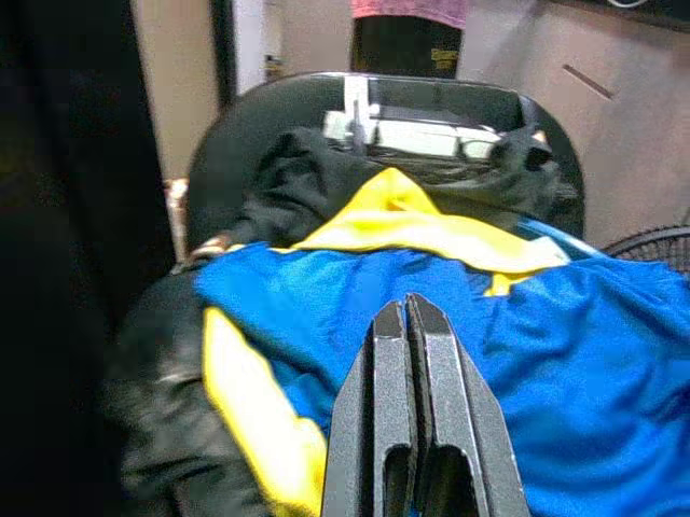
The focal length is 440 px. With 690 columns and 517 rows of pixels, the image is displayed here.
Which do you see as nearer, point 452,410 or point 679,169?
point 452,410

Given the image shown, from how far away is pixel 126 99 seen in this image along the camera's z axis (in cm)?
28.7

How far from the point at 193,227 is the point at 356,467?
362 millimetres

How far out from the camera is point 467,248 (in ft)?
0.966

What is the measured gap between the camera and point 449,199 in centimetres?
33.3

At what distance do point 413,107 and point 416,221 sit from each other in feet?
0.454

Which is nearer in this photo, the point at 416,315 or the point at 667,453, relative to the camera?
the point at 416,315

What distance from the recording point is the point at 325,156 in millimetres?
314

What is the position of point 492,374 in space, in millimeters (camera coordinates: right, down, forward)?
(74, 58, 215)

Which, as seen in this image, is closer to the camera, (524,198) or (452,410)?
(452,410)

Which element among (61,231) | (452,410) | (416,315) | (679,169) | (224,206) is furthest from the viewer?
(679,169)

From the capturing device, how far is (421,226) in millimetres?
307

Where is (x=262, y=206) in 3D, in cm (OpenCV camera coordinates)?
(-5.7, -3.7, 30.3)

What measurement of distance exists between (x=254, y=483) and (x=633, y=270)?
26.3cm

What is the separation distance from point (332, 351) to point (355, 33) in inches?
39.91

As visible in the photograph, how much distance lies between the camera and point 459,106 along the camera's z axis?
0.406m

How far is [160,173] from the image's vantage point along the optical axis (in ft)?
1.105

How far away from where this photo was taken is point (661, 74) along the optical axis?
0.861 metres

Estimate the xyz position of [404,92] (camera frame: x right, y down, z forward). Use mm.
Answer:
(56, -154, 398)

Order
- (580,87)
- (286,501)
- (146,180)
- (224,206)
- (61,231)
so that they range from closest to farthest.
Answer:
(286,501) < (61,231) < (146,180) < (224,206) < (580,87)

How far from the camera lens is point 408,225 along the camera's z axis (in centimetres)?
30.8

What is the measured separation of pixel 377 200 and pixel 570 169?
0.797 feet

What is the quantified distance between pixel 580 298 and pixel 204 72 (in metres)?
0.808
